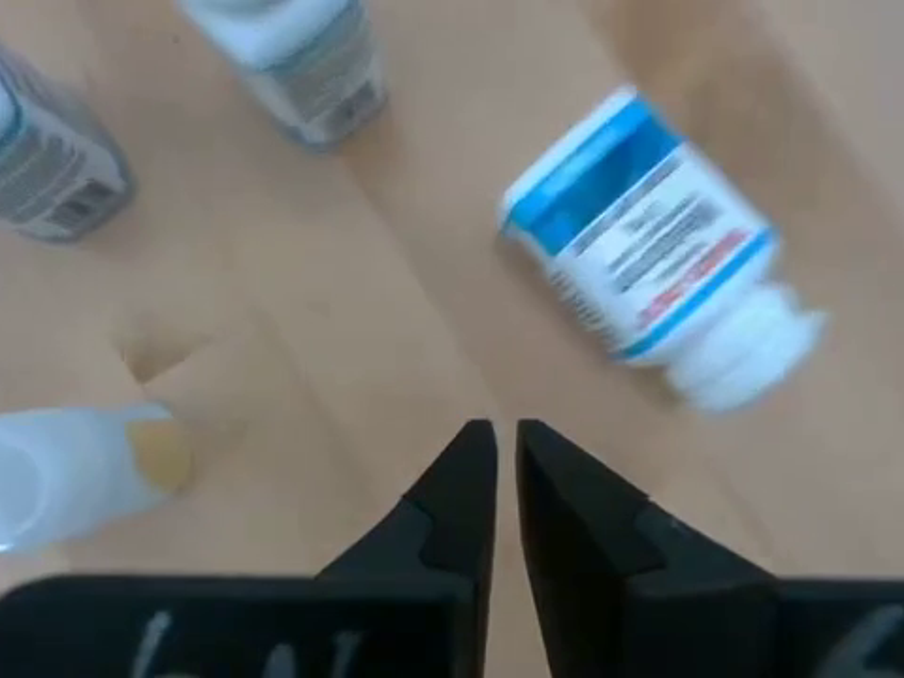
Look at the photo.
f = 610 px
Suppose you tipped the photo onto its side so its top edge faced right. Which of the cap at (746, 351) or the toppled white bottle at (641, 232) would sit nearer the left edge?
the cap

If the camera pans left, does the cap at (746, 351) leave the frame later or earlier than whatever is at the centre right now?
earlier

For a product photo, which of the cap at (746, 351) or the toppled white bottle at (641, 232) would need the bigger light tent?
the toppled white bottle

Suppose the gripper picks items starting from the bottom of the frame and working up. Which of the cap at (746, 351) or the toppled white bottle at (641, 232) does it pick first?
the cap

